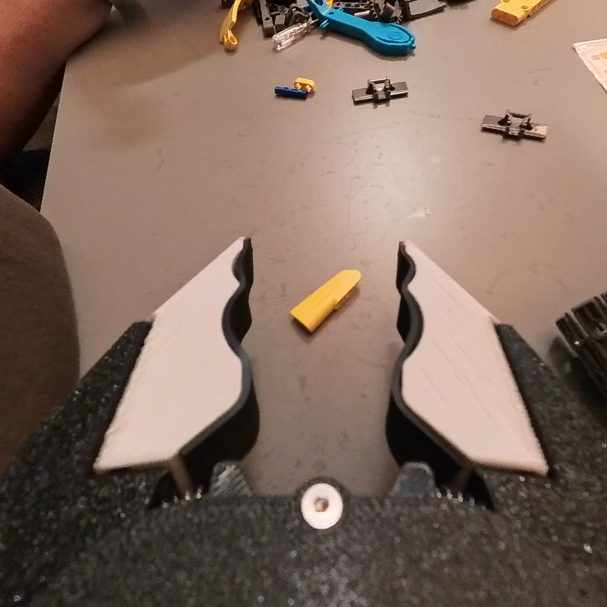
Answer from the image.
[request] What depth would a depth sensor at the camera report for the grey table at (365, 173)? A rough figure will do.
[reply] It's about 21 cm away.
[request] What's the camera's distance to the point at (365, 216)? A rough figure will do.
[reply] Estimated at 20 cm.
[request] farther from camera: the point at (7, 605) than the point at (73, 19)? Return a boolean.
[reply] false
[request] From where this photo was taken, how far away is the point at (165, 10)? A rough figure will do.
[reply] Estimated at 32 cm.
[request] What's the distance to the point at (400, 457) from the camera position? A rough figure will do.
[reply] Approximately 8 cm.
